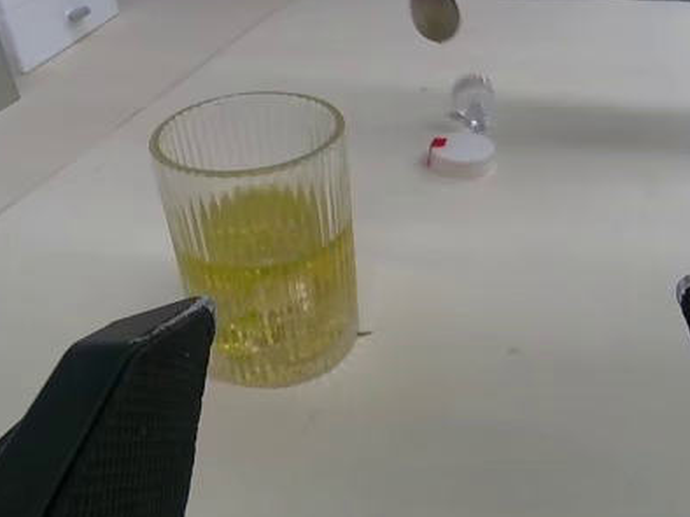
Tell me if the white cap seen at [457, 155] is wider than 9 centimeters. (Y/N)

N.

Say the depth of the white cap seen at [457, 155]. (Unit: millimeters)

Around 400 millimeters.

